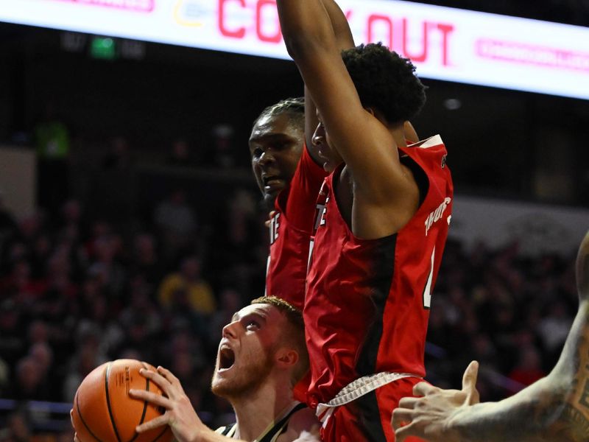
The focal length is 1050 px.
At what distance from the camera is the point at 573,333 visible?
2.10 metres

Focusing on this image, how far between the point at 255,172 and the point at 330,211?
100 cm

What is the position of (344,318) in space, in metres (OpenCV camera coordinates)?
(0.14, 0.27, 2.92)

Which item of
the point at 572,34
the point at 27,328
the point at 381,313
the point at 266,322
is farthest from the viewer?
the point at 27,328

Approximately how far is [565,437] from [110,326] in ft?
24.2

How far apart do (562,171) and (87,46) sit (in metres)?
9.12

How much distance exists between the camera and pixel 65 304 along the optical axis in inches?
361

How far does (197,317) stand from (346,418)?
22.9 ft

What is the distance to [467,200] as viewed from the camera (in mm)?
14078

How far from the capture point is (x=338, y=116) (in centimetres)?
277

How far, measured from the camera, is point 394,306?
114 inches

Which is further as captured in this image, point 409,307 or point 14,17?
point 14,17

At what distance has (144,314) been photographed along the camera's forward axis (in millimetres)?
9422

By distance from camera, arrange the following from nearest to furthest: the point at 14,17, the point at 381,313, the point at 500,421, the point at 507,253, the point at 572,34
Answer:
the point at 500,421 < the point at 381,313 < the point at 14,17 < the point at 572,34 < the point at 507,253

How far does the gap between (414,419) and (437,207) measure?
0.74m

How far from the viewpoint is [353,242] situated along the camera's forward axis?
2898 millimetres

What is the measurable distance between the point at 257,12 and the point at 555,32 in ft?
6.25

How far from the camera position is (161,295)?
10273 mm

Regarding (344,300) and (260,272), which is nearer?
(344,300)

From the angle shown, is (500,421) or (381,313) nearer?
(500,421)

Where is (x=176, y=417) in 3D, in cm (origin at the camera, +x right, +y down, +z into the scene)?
(-38, 62, 333)

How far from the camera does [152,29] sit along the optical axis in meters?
5.12

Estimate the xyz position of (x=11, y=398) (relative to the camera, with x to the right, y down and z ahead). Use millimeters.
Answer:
(-2176, 1361, 8047)
